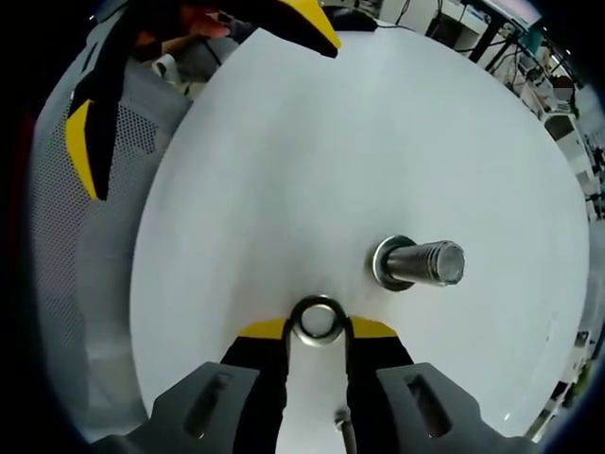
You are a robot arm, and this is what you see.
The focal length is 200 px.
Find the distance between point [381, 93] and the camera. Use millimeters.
About 149 millimeters.

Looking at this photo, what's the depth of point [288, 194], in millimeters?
About 136 millimeters.

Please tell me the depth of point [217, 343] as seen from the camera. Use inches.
About 4.8 inches.

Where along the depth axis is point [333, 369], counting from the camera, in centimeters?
About 11.8 centimeters.

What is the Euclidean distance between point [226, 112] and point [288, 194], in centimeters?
About 10.5 centimeters.

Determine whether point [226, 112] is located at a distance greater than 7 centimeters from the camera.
Yes.

